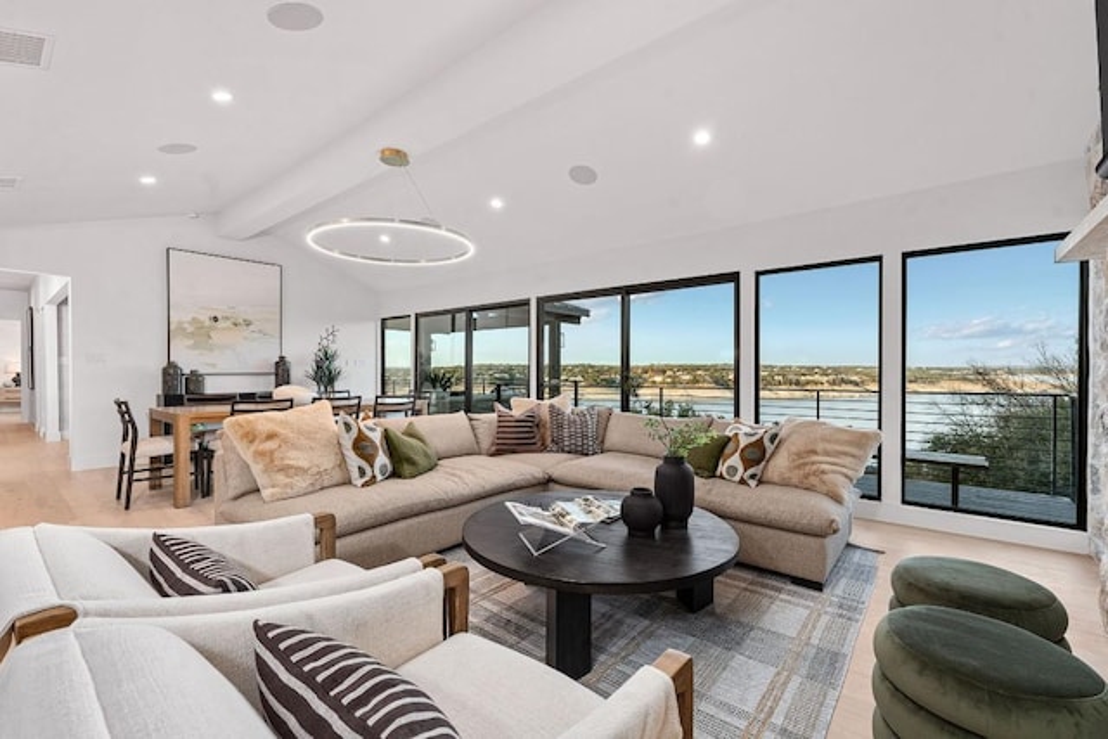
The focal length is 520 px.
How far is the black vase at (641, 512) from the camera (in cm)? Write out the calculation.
Endpoints: (641, 487), (641, 537)
Actual size ≈ 23.8 cm
Apparent size = 537 - 487 = 50 px
Distance = focal length * actual size / apparent size = 520 * 23.8 / 50 = 247.5 cm
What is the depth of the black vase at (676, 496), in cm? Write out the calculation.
Endpoints: (674, 455), (674, 529)
Actual size ≈ 36.7 cm
Apparent size = 529 - 455 = 74 px
Distance = focal length * actual size / apparent size = 520 * 36.7 / 74 = 257.9 cm
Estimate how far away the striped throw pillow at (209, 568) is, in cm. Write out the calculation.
Endpoints: (153, 584), (257, 585)
Actual size ≈ 27.1 cm
Apparent size = sqrt((257 - 153)^2 + (585 - 584)^2) = 104 px
Distance = focal length * actual size / apparent size = 520 * 27.1 / 104 = 135.5 cm
